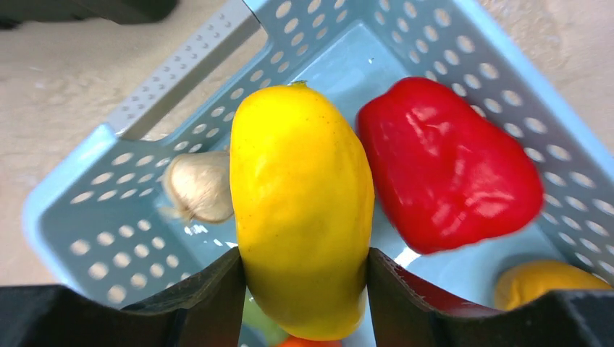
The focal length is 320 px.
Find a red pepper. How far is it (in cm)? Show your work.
Position in the image: (459, 188)
Endpoints: (391, 87), (491, 237)
Apparent size = √((491 - 391)² + (237 - 87)²) = 180 px
True size ≈ 8.4 cm
Depth = focal length · true size / apparent size = 320 · 8.4 / 180 = 14.9 cm
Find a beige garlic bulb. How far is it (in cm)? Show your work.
Position in the image: (195, 181)
Endpoints: (192, 153), (198, 221)
Apparent size = √((198 - 192)² + (221 - 153)²) = 68 px
True size ≈ 4.0 cm
Depth = focal length · true size / apparent size = 320 · 4.0 / 68 = 18.8 cm
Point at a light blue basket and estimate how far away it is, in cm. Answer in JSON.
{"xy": [348, 45], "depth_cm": 20.0}
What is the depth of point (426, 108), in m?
0.15
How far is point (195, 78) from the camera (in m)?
0.14
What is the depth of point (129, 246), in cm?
18.0
